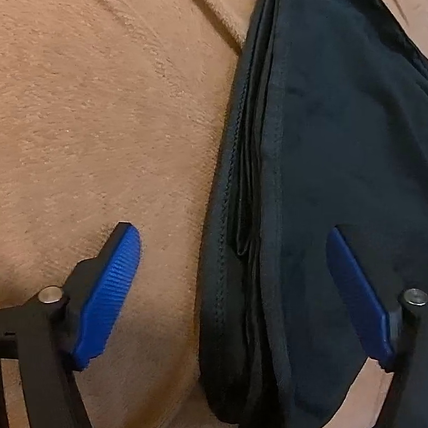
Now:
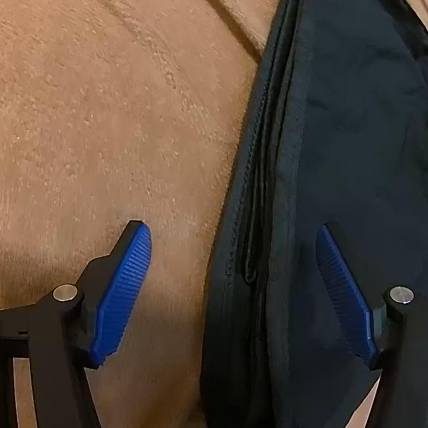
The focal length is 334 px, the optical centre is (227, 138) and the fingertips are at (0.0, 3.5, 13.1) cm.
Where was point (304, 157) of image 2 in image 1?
[286, 138]
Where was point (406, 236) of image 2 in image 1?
[387, 218]
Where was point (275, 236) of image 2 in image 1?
[264, 211]
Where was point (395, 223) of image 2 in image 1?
[375, 206]
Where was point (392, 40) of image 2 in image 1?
[367, 36]
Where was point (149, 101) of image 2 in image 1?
[142, 88]
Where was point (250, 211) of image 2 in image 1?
[238, 188]
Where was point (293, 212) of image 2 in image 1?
[279, 189]
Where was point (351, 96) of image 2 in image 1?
[327, 85]
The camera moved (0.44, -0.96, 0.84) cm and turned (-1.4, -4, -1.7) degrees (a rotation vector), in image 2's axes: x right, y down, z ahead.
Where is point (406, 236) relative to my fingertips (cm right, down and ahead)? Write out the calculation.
In image 1: (387, 218)
Lens distortion: too large to triangulate
Depth ~ 16.7 cm
Right of the camera ~ 10.3 cm
Down from the camera ~ 5.7 cm
From the fingertips = (right, down, depth) - fingertips = (10.3, 5.7, 16.7) - (0.0, 3.5, 13.1) = (10.3, 2.2, 3.6) cm
If I closed now, would that point be between the fingertips? no
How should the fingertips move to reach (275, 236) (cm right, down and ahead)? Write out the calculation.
In image 1: (264, 211)
Lens distortion: small
With the camera's turn undone = (264, 211) rotated by (1.4, 4, 1.7) degrees = (285, 205)
Disparity in y = 205 - 236 = -31 px
Pixels from centre = 205 - 138 = 67 px
Depth = (focal length * move down - pixels from centre * move ahead) / disparity = (334 * (-0.96) - 67 * 0.84) / (-31) = (-320.64 - 56.28) / (-31) = -376.92 / (-31) = 12.2 cm
Right of the camera = (x - centre x) * depth / focal length = (275 - 227) * 12.2 / 334 = 1.8 cm
Down from the camera = (y - centre y) * depth / focal length = (236 - 138) * 12.2 / 334 = 3.6 cm
From the fingertips = (right, down, depth) - fingertips = (1.8, 3.6, 12.2) - (0.0, 3.5, 13.1) = (1.8, 0.1, -0.9) cm
If I closed now, would that point be between the fingertips? yes
